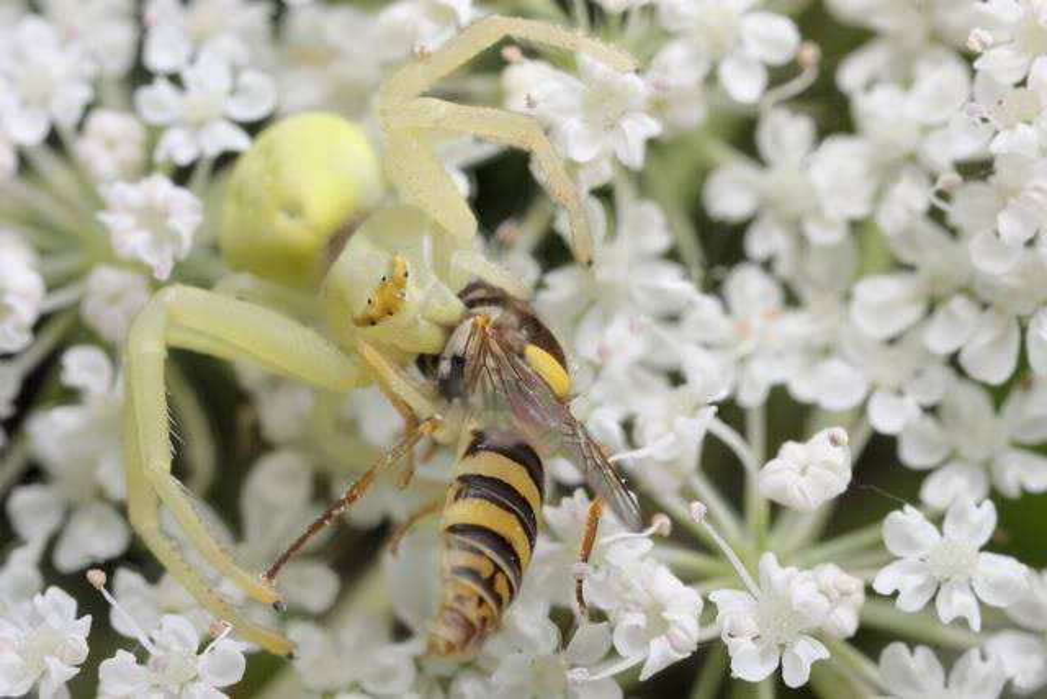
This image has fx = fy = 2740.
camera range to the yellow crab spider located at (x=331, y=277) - 6.6 cm
